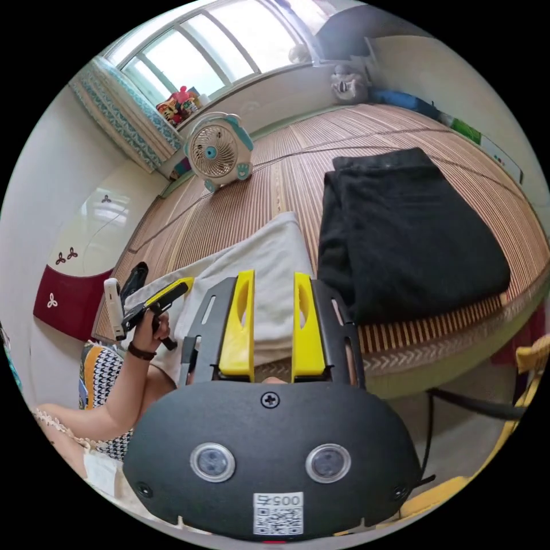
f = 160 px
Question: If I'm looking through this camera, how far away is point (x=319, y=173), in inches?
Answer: Roughly 14.5 inches.

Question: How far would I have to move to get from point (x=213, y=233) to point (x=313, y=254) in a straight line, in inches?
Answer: Roughly 13.1 inches.

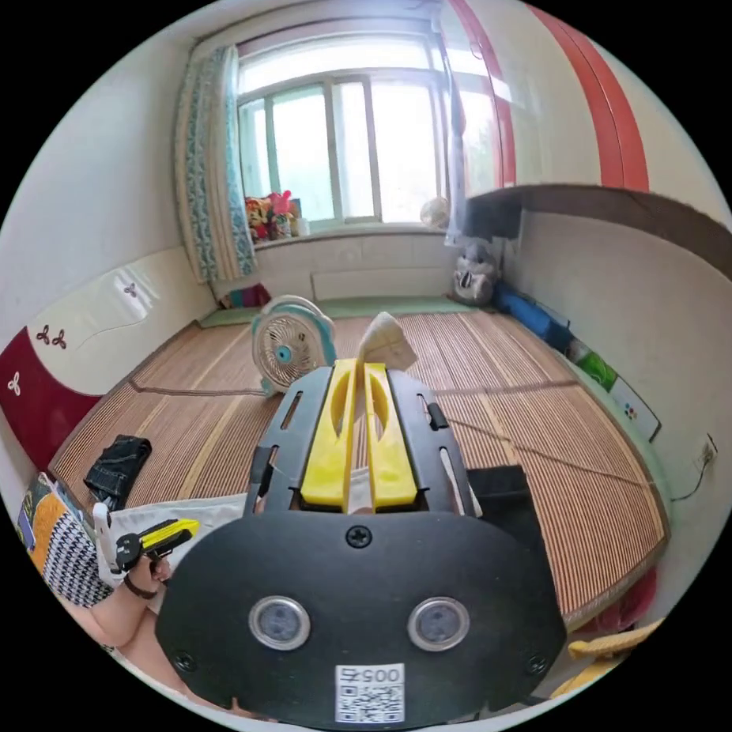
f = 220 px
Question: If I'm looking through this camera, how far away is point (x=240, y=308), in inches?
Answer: Roughly 59.7 inches.

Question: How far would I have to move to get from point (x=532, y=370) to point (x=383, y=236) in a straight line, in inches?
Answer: Roughly 45.4 inches.

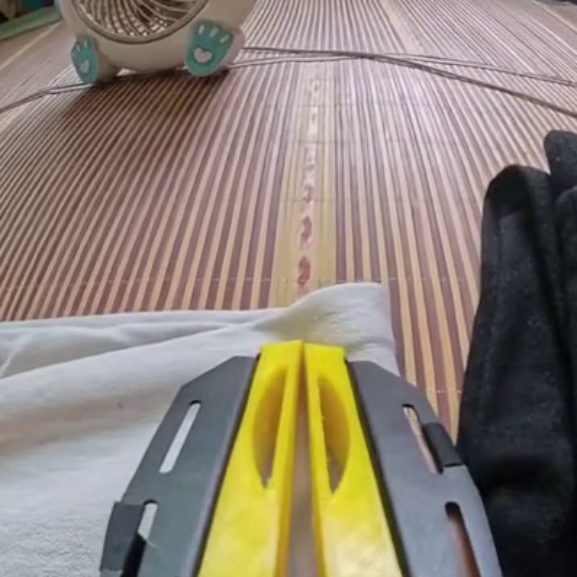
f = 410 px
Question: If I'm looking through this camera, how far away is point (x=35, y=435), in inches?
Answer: Roughly 6.2 inches.

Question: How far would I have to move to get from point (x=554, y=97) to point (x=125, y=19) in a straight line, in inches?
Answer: Roughly 20.1 inches.

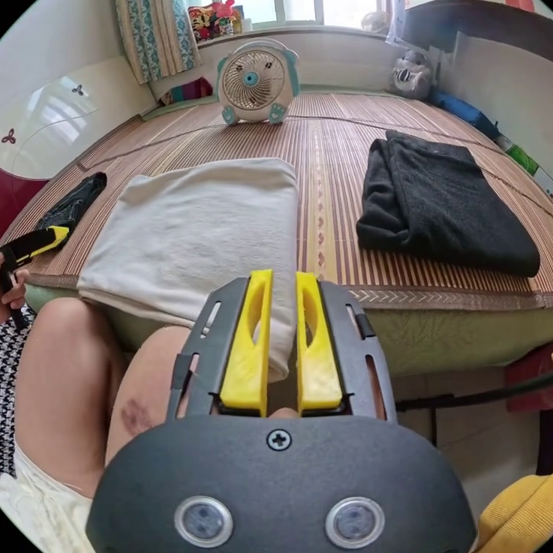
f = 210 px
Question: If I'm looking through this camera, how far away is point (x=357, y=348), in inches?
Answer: Roughly 2.8 inches.

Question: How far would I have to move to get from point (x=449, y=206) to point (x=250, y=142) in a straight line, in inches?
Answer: Roughly 19.7 inches.

